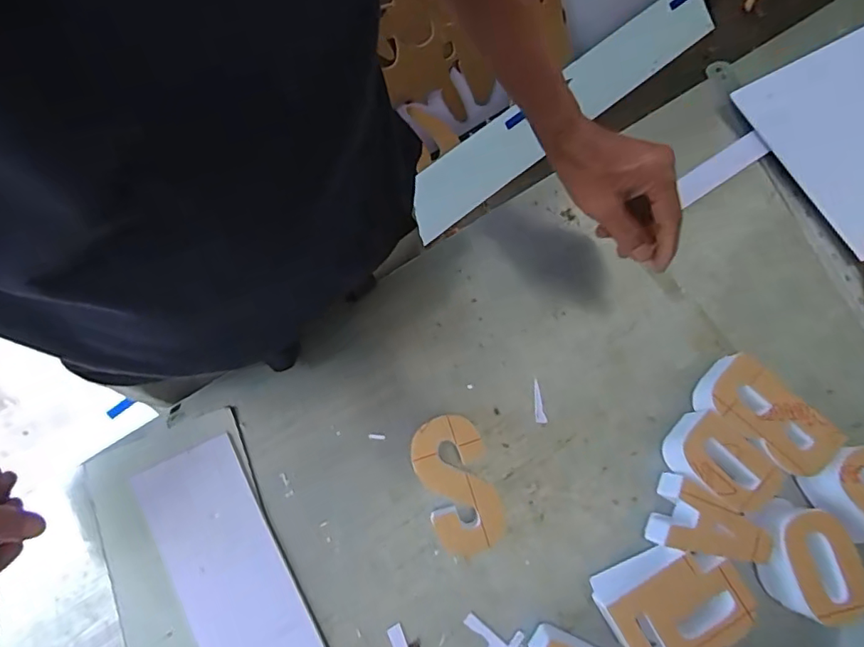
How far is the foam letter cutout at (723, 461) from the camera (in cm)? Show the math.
Opposite edges: (674, 426), (770, 499)
Actual size ≈ 10.7 cm
Size in pixels = √((770 − 674)² + (499 − 426)²) = 121 px
Focal length ≈ 530 px
Distance from the camera = focal length × actual size ÷ size in pixels = 530 × 10.7 ÷ 121 = 46.9 cm
